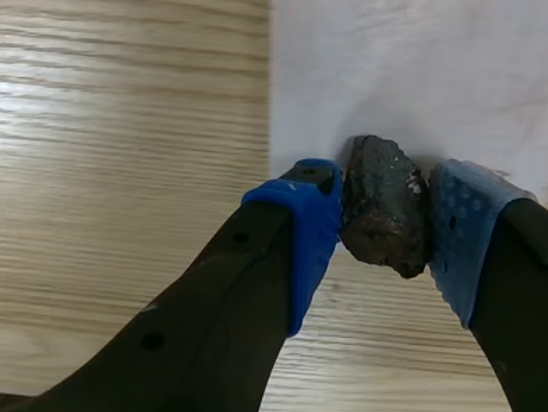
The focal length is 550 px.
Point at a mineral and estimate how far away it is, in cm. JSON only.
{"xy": [384, 197], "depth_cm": 12.6}
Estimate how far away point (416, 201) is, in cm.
13.1
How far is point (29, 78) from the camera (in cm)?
12.3
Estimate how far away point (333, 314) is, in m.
0.159
